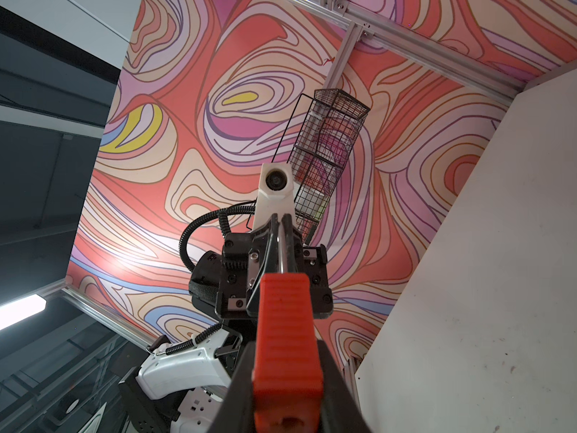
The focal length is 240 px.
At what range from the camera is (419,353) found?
0.444 m

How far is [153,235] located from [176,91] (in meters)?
0.402

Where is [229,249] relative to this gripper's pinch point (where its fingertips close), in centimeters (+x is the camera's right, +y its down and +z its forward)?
(-5.1, -2.2, 12.3)

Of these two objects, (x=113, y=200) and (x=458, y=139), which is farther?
(x=113, y=200)

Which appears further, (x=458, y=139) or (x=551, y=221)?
(x=458, y=139)

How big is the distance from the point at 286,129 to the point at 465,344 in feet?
1.775

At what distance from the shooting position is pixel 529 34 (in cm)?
43.7

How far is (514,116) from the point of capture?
1.623 ft

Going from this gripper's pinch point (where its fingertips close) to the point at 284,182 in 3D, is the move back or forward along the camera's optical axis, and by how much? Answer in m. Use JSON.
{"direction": "forward", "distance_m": 0.157}

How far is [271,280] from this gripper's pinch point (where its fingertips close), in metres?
0.026

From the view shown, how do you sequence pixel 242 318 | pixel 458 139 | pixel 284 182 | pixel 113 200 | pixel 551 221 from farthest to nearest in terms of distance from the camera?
pixel 113 200
pixel 458 139
pixel 551 221
pixel 284 182
pixel 242 318

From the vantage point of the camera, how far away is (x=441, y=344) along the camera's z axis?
1.329 ft

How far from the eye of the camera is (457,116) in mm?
593

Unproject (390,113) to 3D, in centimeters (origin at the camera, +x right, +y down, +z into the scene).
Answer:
(25.4, -24.1, 61.4)

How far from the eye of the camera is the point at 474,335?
0.355 meters

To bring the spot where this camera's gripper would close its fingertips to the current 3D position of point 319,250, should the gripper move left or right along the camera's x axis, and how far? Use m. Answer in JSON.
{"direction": "right", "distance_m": 0.033}

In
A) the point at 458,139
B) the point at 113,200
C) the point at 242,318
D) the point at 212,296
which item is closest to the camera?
the point at 242,318

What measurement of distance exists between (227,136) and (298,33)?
30.6cm

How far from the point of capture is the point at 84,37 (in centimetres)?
145.0

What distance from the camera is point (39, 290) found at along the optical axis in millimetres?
737

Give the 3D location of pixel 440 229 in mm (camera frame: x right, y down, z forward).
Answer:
(344, 28, 558)

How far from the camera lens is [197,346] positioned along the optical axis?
1.122 feet

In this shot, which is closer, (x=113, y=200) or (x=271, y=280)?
(x=271, y=280)

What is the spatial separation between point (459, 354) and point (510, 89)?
1.772 feet

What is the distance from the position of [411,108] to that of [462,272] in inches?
15.11

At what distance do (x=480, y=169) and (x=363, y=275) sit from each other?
0.351 meters

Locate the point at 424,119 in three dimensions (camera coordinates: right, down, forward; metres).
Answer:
(0.333, -0.222, 0.604)
